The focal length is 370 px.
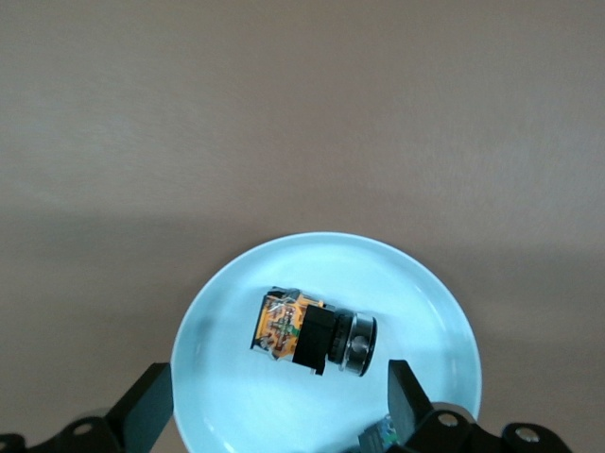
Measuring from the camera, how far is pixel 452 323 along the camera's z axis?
22.0cm

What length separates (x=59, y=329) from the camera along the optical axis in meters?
0.241

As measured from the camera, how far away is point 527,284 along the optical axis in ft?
0.754

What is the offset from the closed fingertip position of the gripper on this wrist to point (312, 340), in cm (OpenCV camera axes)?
(1.4, -0.2, 3.7)

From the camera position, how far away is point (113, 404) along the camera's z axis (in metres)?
0.244

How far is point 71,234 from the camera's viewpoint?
236 millimetres

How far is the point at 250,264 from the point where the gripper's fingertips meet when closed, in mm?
74

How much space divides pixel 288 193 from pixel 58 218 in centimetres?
15.1

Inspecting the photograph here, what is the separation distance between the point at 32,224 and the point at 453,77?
0.283m

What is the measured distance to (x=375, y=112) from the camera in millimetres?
225

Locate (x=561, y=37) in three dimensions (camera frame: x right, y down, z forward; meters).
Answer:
(0.153, -0.116, 0.218)

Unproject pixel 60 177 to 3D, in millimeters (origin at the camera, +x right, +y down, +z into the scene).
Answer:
(-158, -34, 234)

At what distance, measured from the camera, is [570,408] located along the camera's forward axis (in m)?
0.235

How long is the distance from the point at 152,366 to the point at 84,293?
0.418ft

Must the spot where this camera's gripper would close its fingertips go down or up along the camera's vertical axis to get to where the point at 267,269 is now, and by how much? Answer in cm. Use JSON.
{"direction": "up", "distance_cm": 3.8}

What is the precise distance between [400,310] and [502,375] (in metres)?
0.080

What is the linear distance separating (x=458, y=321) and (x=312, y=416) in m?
0.111

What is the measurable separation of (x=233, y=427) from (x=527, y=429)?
0.191 meters

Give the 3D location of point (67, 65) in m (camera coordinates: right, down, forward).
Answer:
(-0.150, -0.104, 0.229)

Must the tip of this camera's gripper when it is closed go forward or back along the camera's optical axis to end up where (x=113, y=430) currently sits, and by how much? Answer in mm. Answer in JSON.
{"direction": "back", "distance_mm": 56}

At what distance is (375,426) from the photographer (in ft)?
0.761

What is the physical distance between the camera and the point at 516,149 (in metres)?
0.224
